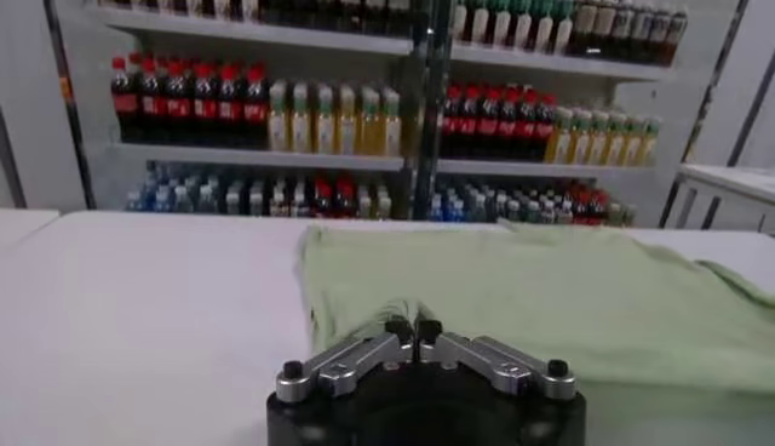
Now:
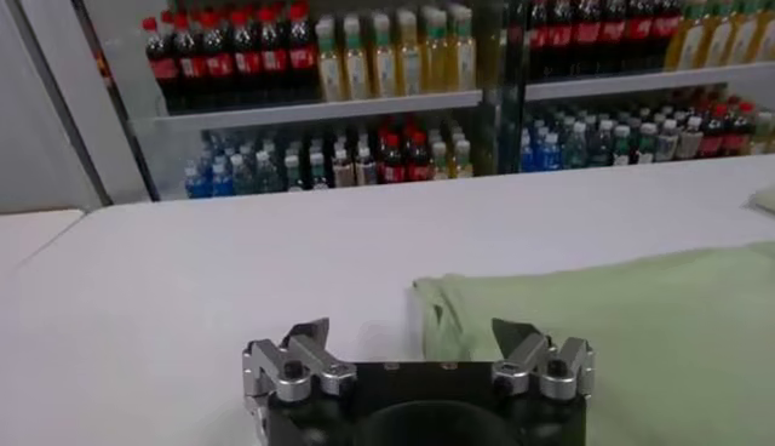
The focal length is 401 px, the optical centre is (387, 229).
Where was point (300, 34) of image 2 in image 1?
[255, 93]
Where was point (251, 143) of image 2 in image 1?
[196, 177]
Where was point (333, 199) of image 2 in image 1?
[267, 224]
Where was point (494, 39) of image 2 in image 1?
[415, 120]
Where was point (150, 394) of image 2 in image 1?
[130, 325]
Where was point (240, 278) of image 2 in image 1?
[193, 267]
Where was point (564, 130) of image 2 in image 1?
[469, 199]
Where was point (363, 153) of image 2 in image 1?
[299, 198]
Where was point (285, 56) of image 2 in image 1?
[239, 108]
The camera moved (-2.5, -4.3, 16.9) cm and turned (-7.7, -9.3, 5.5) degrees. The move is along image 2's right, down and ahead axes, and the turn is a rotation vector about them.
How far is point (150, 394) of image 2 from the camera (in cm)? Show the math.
Match in image 1: (130, 325)
Lens distortion: small
Corrected for the turn = (130, 325) rotated by (7.7, 9.3, -5.5) degrees = (225, 283)
Disparity in y = 283 - 394 = -111 px
Pixels from centre = 283 - 229 = 54 px
Depth = (focal length · move down - pixels from centre · move ahead) / disparity = (401 · (-4.3) - 54 · 16.9) / (-111) = (-1724.3 - 912.6) / (-111) = -2636.9 / (-111) = 23.8 cm
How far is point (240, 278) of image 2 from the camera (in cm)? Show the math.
Match in image 1: (193, 267)
Lens distortion: small
Corrected for the turn = (193, 267) rotated by (7.7, 9.3, -5.5) degrees = (271, 226)
Disparity in y = 226 - 278 = -52 px
Pixels from centre = 226 - 229 = -3 px
Depth = (focal length · move down - pixels from centre · move ahead) / disparity = (401 · (-4.3) - (-3) · 16.9) / (-52) = (-1724.3 - (-50.7)) / (-52) = -1673.6 / (-52) = 32.2 cm
